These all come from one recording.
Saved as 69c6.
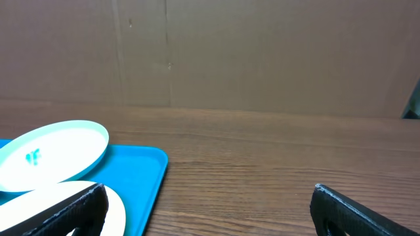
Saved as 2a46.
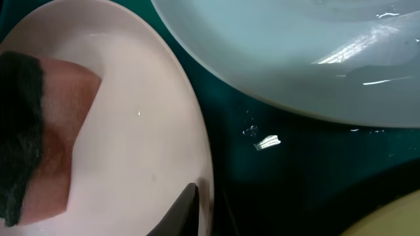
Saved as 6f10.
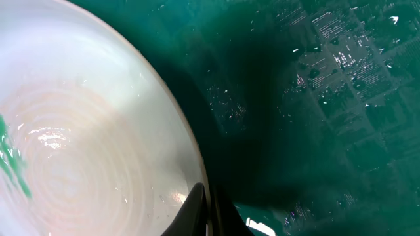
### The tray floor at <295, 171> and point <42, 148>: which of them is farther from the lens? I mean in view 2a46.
point <42, 148>

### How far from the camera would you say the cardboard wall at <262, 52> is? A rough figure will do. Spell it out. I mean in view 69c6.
fifty-six centimetres

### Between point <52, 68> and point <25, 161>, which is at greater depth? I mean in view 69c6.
point <52, 68>

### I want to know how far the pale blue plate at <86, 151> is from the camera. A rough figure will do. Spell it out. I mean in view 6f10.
eleven centimetres

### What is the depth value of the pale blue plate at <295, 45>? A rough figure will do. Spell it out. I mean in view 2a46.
nine centimetres

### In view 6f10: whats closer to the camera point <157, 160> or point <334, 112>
point <334, 112>

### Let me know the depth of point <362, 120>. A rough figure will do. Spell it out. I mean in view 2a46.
eight centimetres

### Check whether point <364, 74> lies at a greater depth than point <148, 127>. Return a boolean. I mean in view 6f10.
false

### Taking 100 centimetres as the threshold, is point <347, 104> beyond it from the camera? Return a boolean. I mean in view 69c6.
false

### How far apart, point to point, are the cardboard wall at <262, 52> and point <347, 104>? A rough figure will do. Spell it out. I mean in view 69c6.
twenty-nine centimetres

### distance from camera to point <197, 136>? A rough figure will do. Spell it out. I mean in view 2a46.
ten centimetres

